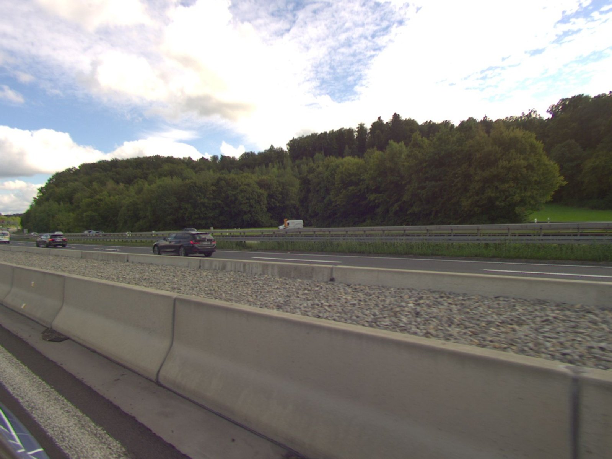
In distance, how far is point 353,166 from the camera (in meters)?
59.9

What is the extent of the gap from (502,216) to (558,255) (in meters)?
25.2

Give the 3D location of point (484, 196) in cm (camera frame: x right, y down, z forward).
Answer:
(1733, -315, 3688)

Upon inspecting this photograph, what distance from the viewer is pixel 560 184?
125 feet

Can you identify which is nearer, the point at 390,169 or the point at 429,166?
the point at 429,166

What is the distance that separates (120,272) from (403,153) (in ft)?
162

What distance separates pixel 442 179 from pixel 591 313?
47.6 m

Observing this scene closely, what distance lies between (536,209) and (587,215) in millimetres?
51388

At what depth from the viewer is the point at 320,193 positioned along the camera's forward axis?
66269 mm

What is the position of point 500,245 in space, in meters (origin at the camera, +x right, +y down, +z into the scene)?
(9.04, 0.73, 17.70)

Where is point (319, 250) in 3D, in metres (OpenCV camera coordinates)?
(0.88, 1.32, 24.30)

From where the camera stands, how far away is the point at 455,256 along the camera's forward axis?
731 inches

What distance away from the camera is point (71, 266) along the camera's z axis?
1022 cm

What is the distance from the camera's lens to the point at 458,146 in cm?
4336

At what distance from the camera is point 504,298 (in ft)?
13.0

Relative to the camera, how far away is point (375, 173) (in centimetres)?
5495

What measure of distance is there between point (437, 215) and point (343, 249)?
91.5 ft

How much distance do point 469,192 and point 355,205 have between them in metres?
22.9

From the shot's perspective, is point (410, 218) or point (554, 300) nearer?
point (554, 300)

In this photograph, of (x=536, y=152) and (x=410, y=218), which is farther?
(x=410, y=218)

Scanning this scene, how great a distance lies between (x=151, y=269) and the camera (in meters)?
8.43

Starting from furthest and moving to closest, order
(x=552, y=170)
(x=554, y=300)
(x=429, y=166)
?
(x=429, y=166) → (x=552, y=170) → (x=554, y=300)

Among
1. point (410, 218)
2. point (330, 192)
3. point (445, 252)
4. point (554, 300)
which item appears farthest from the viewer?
point (330, 192)
